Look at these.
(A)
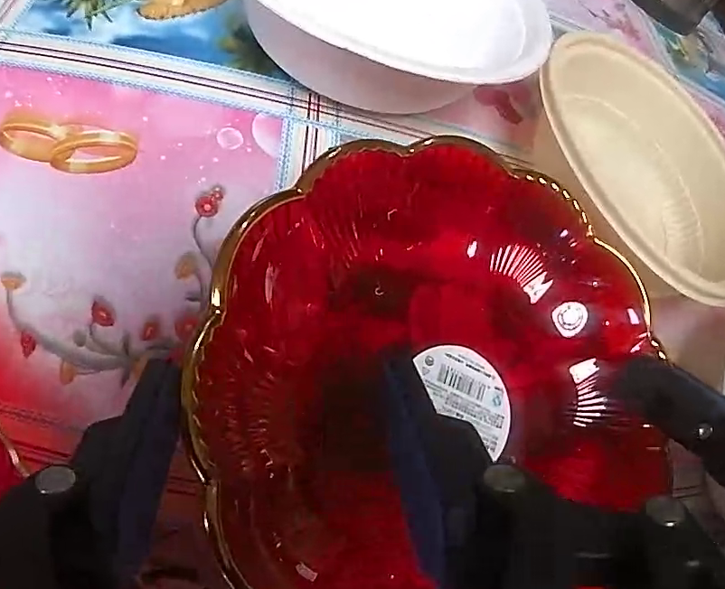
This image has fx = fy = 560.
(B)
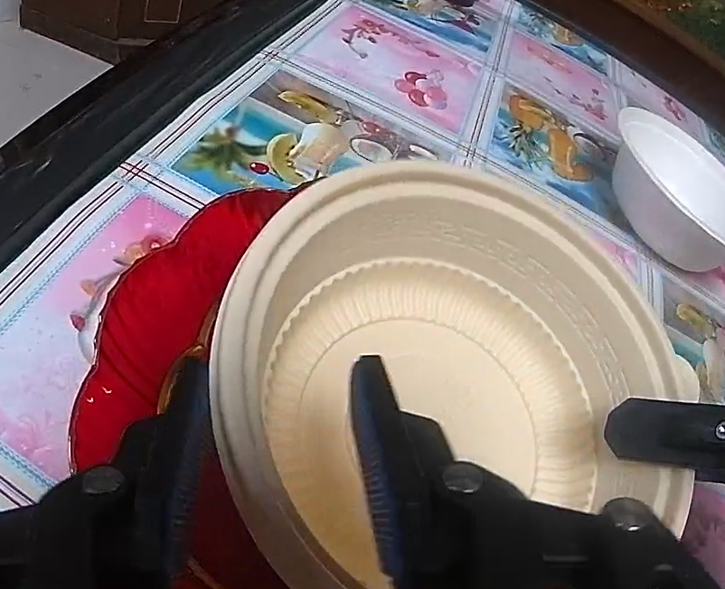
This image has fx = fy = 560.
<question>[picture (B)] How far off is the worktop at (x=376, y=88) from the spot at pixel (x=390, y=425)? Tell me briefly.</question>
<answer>Looks like 304 millimeters.</answer>
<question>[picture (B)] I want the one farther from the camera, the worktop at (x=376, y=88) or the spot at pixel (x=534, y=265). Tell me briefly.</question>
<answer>The worktop at (x=376, y=88) is the farther one.</answer>
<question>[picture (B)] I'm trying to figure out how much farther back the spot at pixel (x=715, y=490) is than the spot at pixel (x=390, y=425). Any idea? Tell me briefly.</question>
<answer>About 150 millimeters further away.</answer>
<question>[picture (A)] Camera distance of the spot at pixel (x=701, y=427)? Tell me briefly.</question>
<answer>That's 148 millimeters.</answer>
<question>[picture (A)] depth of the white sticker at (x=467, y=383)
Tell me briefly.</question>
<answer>About 183 millimeters.</answer>
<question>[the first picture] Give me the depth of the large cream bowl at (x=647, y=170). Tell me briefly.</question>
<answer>It's 281 millimeters away.</answer>
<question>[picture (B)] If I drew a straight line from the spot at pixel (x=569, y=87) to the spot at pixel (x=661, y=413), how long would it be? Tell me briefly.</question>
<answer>It's about 433 millimeters.</answer>
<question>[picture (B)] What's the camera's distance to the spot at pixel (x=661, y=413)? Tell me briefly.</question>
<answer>That's 147 millimeters.</answer>
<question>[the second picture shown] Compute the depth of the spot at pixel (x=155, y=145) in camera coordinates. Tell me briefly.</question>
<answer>Estimated at 255 millimeters.</answer>
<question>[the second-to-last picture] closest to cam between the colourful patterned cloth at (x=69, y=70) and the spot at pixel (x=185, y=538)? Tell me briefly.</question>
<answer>Looks like the spot at pixel (x=185, y=538).</answer>
